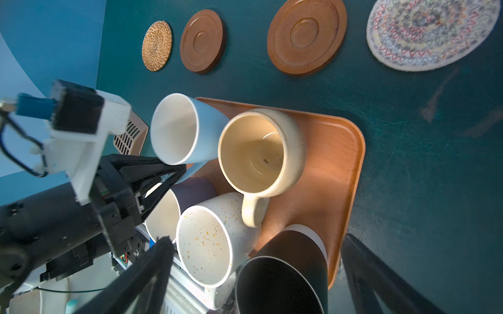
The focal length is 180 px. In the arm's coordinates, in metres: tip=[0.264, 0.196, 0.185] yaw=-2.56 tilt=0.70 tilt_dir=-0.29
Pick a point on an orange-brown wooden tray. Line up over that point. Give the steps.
Orange-brown wooden tray: at (315, 204)
Where the gripper would land: (308, 189)
Gap right in the image ≈ 0.009 m
Gap up in the image ≈ -0.018 m
Image right, in the arm's axes = (cos(yaw), sin(yaw)) = (cos(-2.56), sin(-2.56)) = (-0.836, -0.549)
Image up, in the arm's axes = (-sin(yaw), cos(yaw)) = (0.549, -0.836)
Move = gap right × image right + gap up × image up = 0.009 × (-0.836, -0.549) + (-0.018) × (0.549, -0.836) = (-0.017, 0.010) m
Goal = tip + move = (0.264, 0.196) + (-0.017, 0.010) = (0.247, 0.206) m
Distance to move = √((-0.017)² + 0.010²) = 0.01972 m
Lined up already (within 0.02 m)? 0.01972 < 0.02, so yes
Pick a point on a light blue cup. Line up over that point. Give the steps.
Light blue cup: at (187, 124)
Where the gripper would land: (308, 189)
Gap right in the image ≈ -0.166 m
Gap up in the image ≈ 0.088 m
Image right, in the arm's axes = (cos(yaw), sin(yaw)) = (cos(-2.56), sin(-2.56)) = (-0.836, -0.549)
Image up, in the arm's axes = (-sin(yaw), cos(yaw)) = (0.549, -0.836)
Move = gap right × image right + gap up × image up = -0.166 × (-0.836, -0.549) + 0.088 × (0.549, -0.836) = (0.187, 0.018) m
Goal = tip + move = (0.264, 0.196) + (0.187, 0.018) = (0.451, 0.214) m
Distance to move = √(0.187² + 0.018²) = 0.188 m
Lined up already (within 0.02 m)? 0.188 ≥ 0.02, so no
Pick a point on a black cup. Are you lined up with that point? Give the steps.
Black cup: at (282, 281)
Where the gripper would land: (308, 189)
Gap right in the image ≈ -0.024 m
Gap up in the image ≈ -0.097 m
Image right, in the arm's axes = (cos(yaw), sin(yaw)) = (cos(-2.56), sin(-2.56)) = (-0.836, -0.549)
Image up, in the arm's axes = (-sin(yaw), cos(yaw)) = (0.549, -0.836)
Move = gap right × image right + gap up × image up = -0.024 × (-0.836, -0.549) + (-0.097) × (0.549, -0.836) = (-0.033, 0.094) m
Goal = tip + move = (0.264, 0.196) + (-0.033, 0.094) = (0.231, 0.290) m
Distance to move = √((-0.033)² + 0.094²) = 0.100 m
Lined up (within 0.02 m)? 0.100 ≥ 0.02, so no
